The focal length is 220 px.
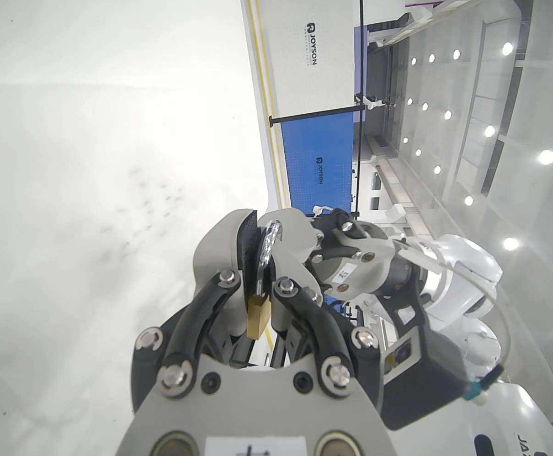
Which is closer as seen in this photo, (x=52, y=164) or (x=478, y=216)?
(x=52, y=164)

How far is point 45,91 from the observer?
0.395 feet

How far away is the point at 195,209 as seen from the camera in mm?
291

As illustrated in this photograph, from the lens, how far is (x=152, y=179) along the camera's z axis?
0.706 ft

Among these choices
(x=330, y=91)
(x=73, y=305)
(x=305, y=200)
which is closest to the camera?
(x=73, y=305)

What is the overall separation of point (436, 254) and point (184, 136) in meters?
0.312

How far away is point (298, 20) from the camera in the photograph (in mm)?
2199

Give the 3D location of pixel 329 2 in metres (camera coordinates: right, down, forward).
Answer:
(0.526, -2.218, 2.060)

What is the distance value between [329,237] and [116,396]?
0.242 m

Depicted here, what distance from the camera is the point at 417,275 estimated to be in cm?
20.6

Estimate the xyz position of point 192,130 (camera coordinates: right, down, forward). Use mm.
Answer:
(-110, -127, 279)

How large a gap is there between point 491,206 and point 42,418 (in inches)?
345.28

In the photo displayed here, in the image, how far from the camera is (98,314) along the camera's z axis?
162 millimetres

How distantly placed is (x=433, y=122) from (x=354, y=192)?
6029mm

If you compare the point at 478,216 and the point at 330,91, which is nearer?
the point at 330,91

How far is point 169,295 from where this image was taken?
25.0cm

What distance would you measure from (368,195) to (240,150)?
7.641 m

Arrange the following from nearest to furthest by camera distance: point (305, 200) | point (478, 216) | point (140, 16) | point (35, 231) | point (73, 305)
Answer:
1. point (35, 231)
2. point (73, 305)
3. point (140, 16)
4. point (305, 200)
5. point (478, 216)

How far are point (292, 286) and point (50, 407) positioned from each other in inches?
7.67

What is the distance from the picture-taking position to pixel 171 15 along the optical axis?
0.228 meters

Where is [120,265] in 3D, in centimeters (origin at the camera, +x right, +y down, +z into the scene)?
(-13.8, 3.3, 18.2)

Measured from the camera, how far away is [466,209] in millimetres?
6749
